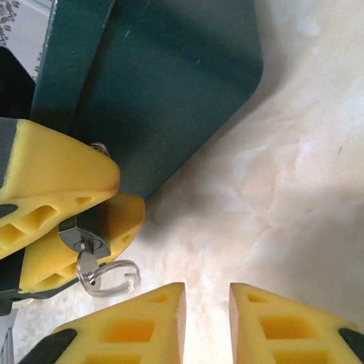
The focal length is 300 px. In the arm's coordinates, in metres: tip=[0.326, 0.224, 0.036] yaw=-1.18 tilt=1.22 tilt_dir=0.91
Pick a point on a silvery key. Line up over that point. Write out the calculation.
Silvery key: at (87, 265)
Where the gripper would land: (265, 303)
Gap right in the picture ≈ -0.052 m
Gap up in the picture ≈ 0.017 m
Picture right, in the arm's axes = (cos(yaw), sin(yaw)) = (cos(-1.18), sin(-1.18)) = (0.381, -0.925)
Picture up, in the arm's axes = (-sin(yaw), cos(yaw)) = (0.925, 0.381)
Move = gap right × picture right + gap up × picture up = -0.052 × (0.381, -0.925) + 0.017 × (0.925, 0.381) = (-0.004, 0.055) m
New position = tip + move = (0.326, 0.224) + (-0.004, 0.055) = (0.322, 0.279) m
Length of the move = √((-0.004)² + 0.055²) = 0.055 m
Lined up already (within 0.02 m)? 0.055 ≥ 0.02, so no
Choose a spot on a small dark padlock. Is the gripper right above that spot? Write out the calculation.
Small dark padlock: at (77, 227)
Where the gripper would land: (265, 303)
Gap right in the picture ≈ -0.036 m
Gap up in the picture ≈ 0.027 m
Picture right, in the arm's axes = (cos(yaw), sin(yaw)) = (cos(-1.18), sin(-1.18)) = (0.381, -0.925)
Picture up, in the arm's axes = (-sin(yaw), cos(yaw)) = (0.925, 0.381)
Move = gap right × picture right + gap up × picture up = -0.036 × (0.381, -0.925) + 0.027 × (0.925, 0.381) = (0.011, 0.044) m
New position = tip + move = (0.326, 0.224) + (0.011, 0.044) = (0.337, 0.268) m
Length of the move = √(0.011² + 0.044²) = 0.045 m
Lined up (within 0.02 m)? 0.045 ≥ 0.02, so no
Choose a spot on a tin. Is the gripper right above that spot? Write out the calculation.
Tin: at (165, 91)
Where the gripper would land: (265, 303)
Gap right in the picture ≈ 0.003 m
Gap up in the picture ≈ 0.073 m
Picture right, in the arm's axes = (cos(yaw), sin(yaw)) = (cos(-1.18), sin(-1.18)) = (0.381, -0.925)
Picture up, in the arm's axes = (-sin(yaw), cos(yaw)) = (0.925, 0.381)
Move = gap right × picture right + gap up × picture up = 0.003 × (0.381, -0.925) + 0.073 × (0.925, 0.381) = (0.069, 0.025) m
New position = tip + move = (0.326, 0.224) + (0.069, 0.025) = (0.395, 0.249) m
Length of the move = √(0.069² + 0.025²) = 0.073 m
Lined up (within 0.02 m)? 0.073 ≥ 0.02, so no
